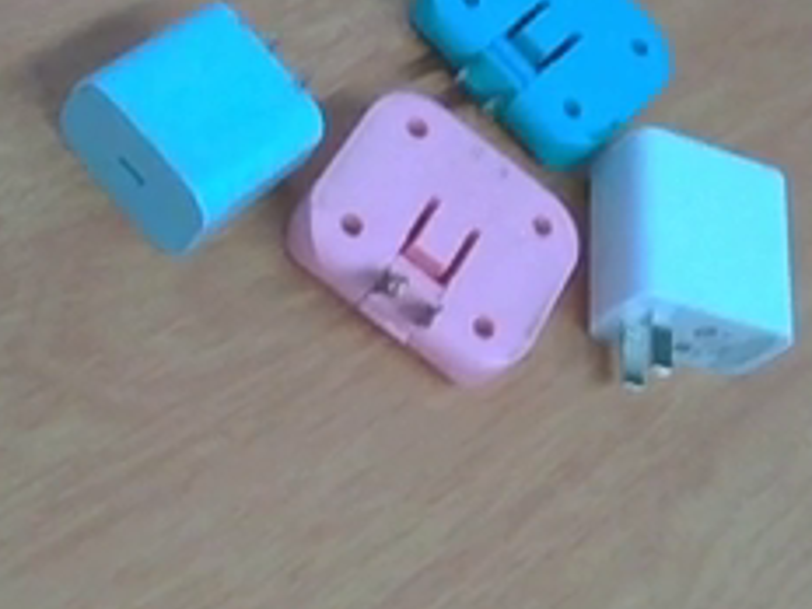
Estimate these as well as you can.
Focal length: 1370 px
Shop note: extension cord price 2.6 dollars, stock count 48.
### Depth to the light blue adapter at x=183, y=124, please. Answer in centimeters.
29.9 cm

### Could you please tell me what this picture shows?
The picture shows four plug adapters or chargers in blue, pink and pale white-blue, lying on a brown surface with a wood-grain look.

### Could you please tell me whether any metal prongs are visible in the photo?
Yes, metal prongs are visible.

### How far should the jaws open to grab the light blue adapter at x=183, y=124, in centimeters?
5.0 cm

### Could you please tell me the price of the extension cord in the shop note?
The extension cord costs 2.6 dollars.

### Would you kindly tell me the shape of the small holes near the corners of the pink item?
Small and round.

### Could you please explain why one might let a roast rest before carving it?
Resting helps the meat keep more of its juices when it is carved.

